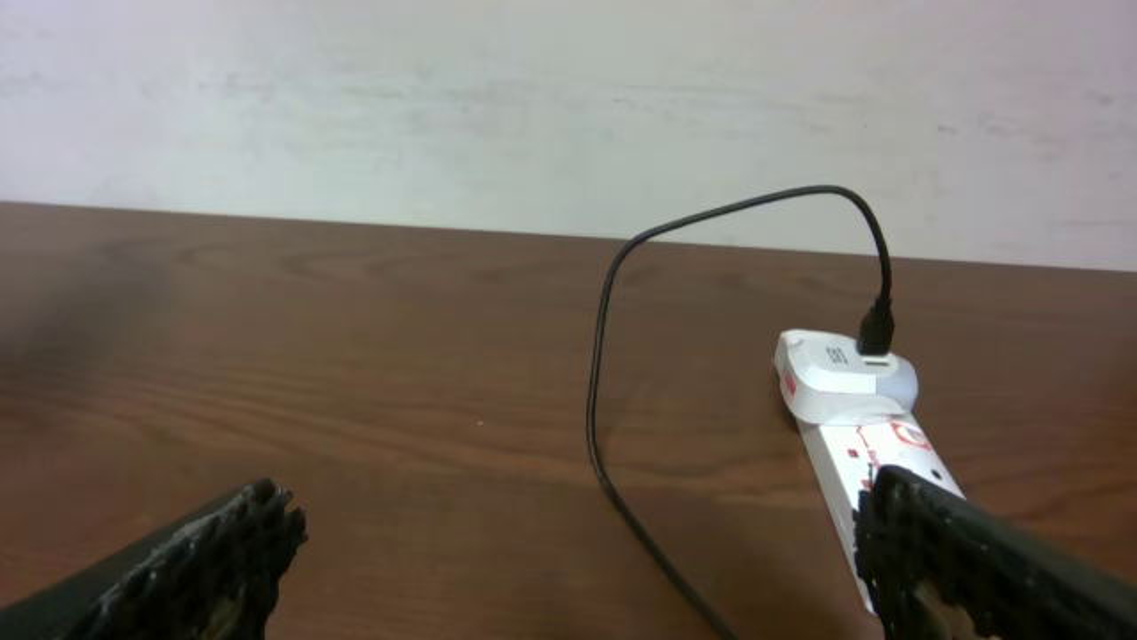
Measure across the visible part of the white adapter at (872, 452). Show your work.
Actual size ≈ 6.8 cm
Edge pixels: (817, 474), (923, 432)
Apparent size = √((923 − 817)² + (474 − 432)²) = 114 px
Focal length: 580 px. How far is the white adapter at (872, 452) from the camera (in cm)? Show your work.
Distance = focal length × actual size ÷ apparent size = 580 × 6.8 ÷ 114 = 34.6 cm
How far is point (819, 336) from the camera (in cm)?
37.0
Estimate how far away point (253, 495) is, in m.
0.082
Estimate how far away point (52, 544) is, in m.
0.289
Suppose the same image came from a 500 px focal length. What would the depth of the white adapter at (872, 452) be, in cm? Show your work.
Distance = focal length × actual size ÷ apparent size = 500 × 6.8 ÷ 114 = 29.8 cm
